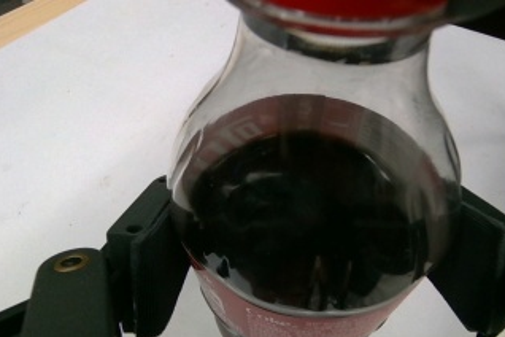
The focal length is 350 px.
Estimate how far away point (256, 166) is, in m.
0.068
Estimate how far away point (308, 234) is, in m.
0.068
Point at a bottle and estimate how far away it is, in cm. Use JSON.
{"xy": [315, 177], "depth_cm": 6.6}
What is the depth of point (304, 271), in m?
0.070
